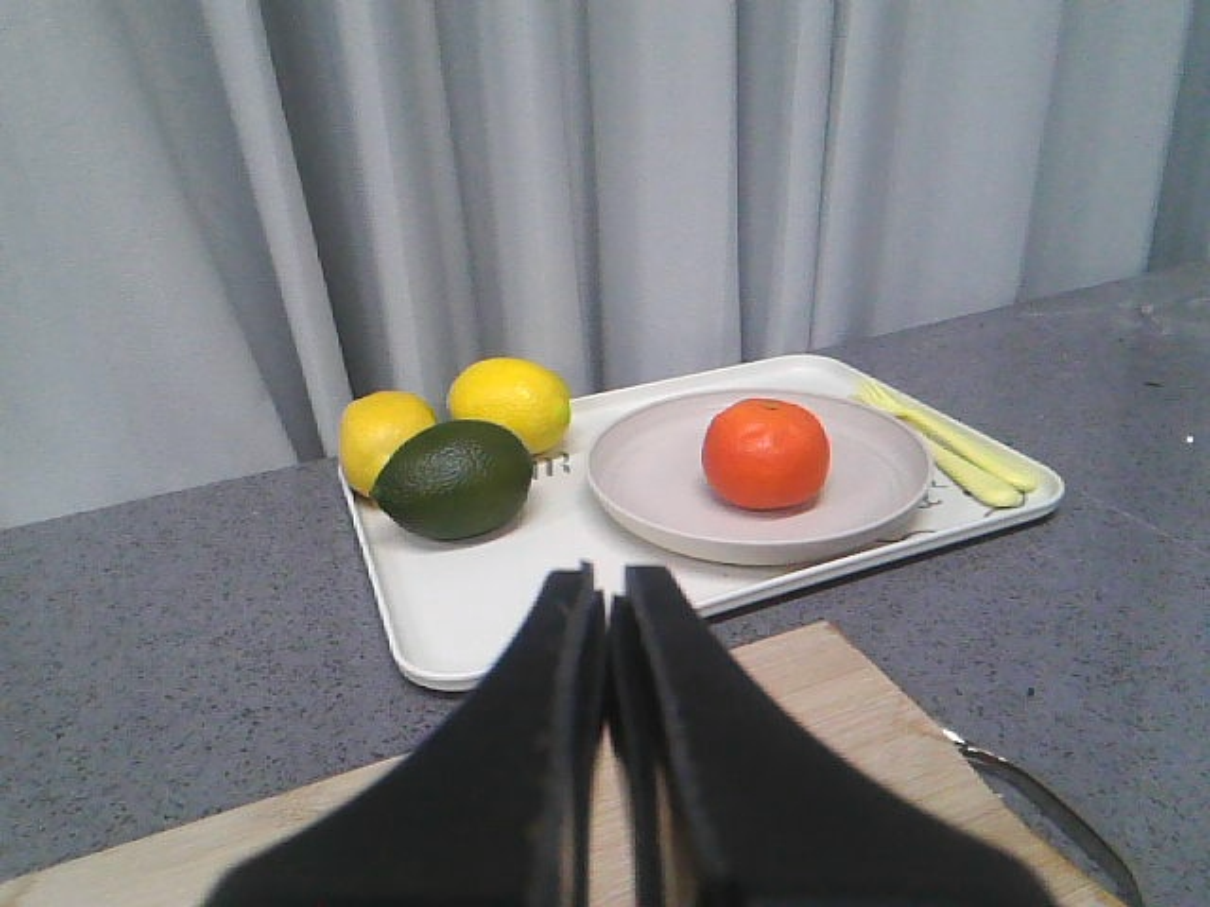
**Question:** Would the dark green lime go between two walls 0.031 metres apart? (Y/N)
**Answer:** N

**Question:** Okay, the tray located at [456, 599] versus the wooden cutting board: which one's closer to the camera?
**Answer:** the wooden cutting board

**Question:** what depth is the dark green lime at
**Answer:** 0.486 metres

